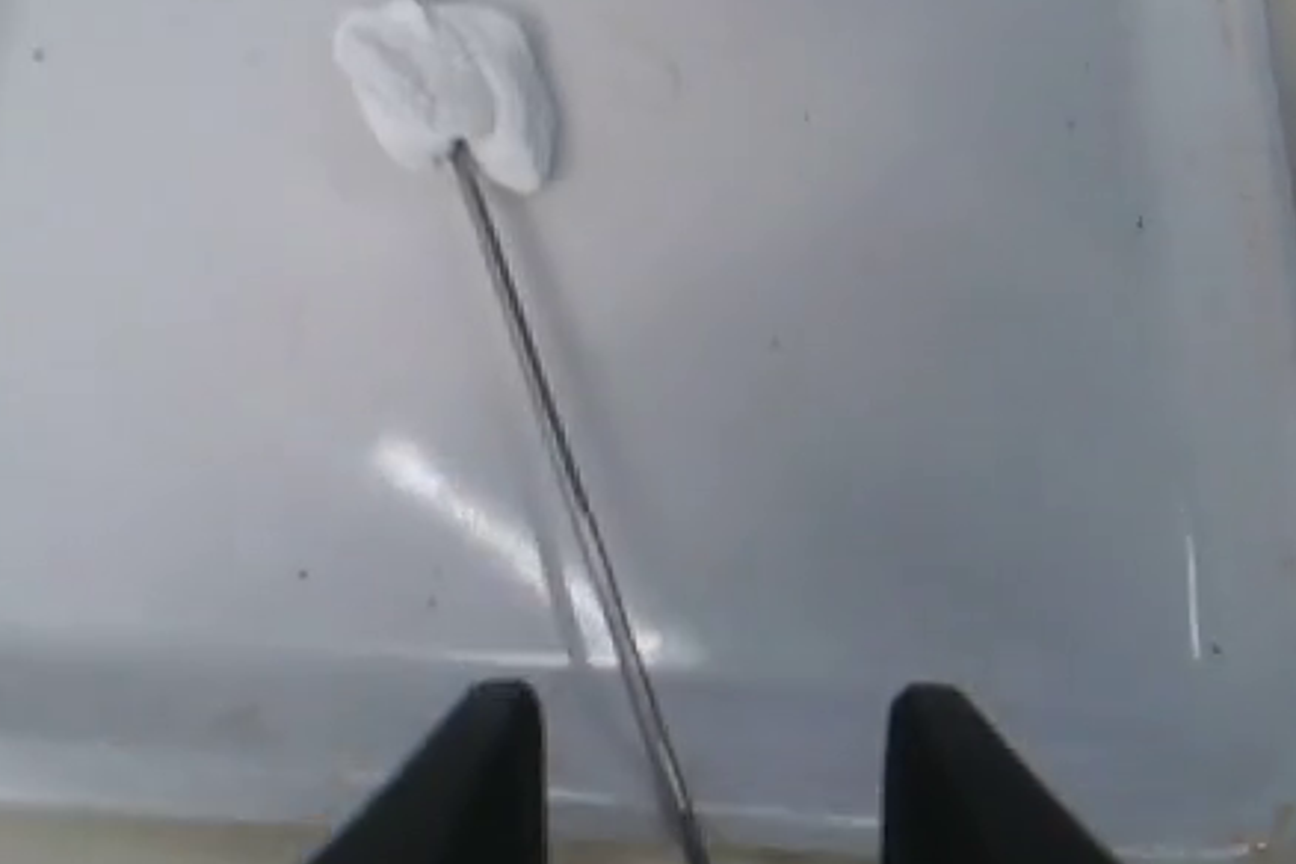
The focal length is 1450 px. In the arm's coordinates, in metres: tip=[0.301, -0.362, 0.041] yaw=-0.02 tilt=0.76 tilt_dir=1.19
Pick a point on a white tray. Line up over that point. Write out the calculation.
White tray: at (161, 510)
Going straight down, the gripper lands at: (601, 816)
Offset right in the picture ≈ -0.049 m
Offset up in the picture ≈ 0.032 m
Picture right, in the arm's axes = (cos(yaw), sin(yaw)) = (cos(-0.02), sin(-0.02)) = (1.000, -0.020)
Picture up, in the arm's axes = (-sin(yaw), cos(yaw)) = (0.020, 1.000)
Move = offset right * picture right + offset up * picture up = -0.049 * (1.000, -0.020) + 0.032 * (0.020, 1.000) = (-0.048, 0.033) m
Goal = tip + move = (0.301, -0.362) + (-0.048, 0.033) = (0.253, -0.329) m
Distance to move = sqrt((-0.048)^2 + 0.033^2) = 0.058 m
Lined up before the move (within 0.02 m)? 0.058 >= 0.02, so no
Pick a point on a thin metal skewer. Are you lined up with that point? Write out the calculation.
Thin metal skewer: at (667, 773)
Going straight down, the gripper lands at: (601, 816)
Offset right in the picture ≈ 0.008 m
Offset up in the picture ≈ 0.005 m
Picture right, in the arm's axes = (cos(yaw), sin(yaw)) = (cos(-0.02), sin(-0.02)) = (1.000, -0.020)
Picture up, in the arm's axes = (-sin(yaw), cos(yaw)) = (0.020, 1.000)
Move = offset right * picture right + offset up * picture up = 0.008 * (1.000, -0.020) + 0.005 * (0.020, 1.000) = (0.008, 0.005) m
Goal = tip + move = (0.301, -0.362) + (0.008, 0.005) = (0.309, -0.357) m
Distance to move = sqrt(0.008^2 + 0.005^2) = 0.009 m
Lined up (within 0.02 m)? 0.009 < 0.02, so yes
